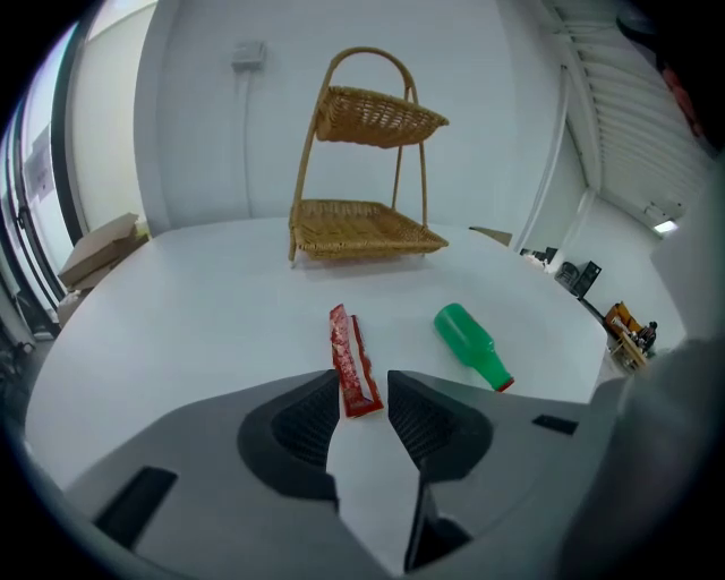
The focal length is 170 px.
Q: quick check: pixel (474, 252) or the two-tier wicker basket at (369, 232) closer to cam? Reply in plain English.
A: The two-tier wicker basket at (369, 232) is closer to the camera.
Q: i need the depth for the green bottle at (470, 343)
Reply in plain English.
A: Somewhere near 0.132 m.
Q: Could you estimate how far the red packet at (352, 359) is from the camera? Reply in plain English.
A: The camera is 0.123 m from the red packet at (352, 359).
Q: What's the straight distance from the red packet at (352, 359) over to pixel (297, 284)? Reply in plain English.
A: approx 0.130 m
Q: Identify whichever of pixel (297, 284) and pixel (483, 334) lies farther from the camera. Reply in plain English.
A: The farther one is pixel (297, 284).
